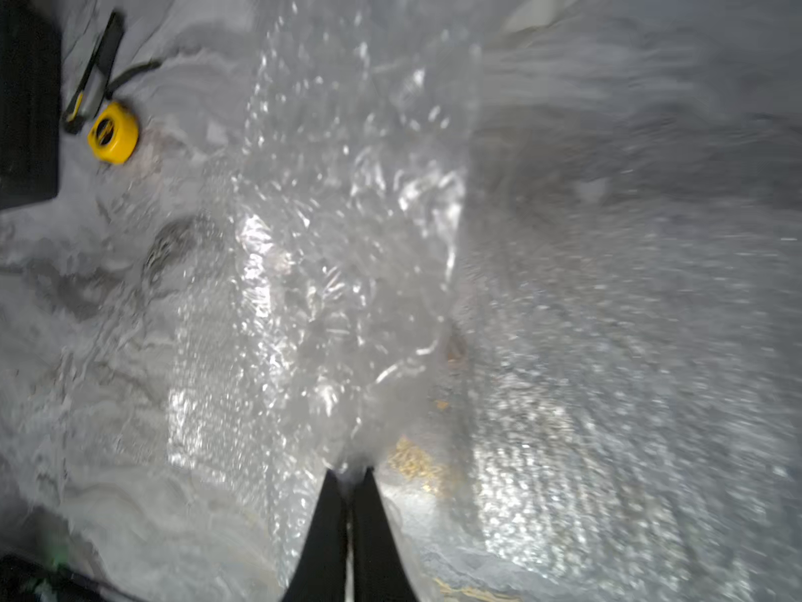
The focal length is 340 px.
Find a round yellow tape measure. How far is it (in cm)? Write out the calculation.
Pixel: (113, 136)
Endpoints: (100, 159), (129, 111)
Apparent size = √((129 - 100)² + (159 - 111)²) = 56 px
Actual size ≈ 6.2 cm
Distance = focal length × actual size / apparent size = 340 × 6.2 / 56 = 37.6 cm
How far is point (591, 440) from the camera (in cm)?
23.8
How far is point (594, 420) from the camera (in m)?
0.24
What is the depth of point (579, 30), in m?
0.26
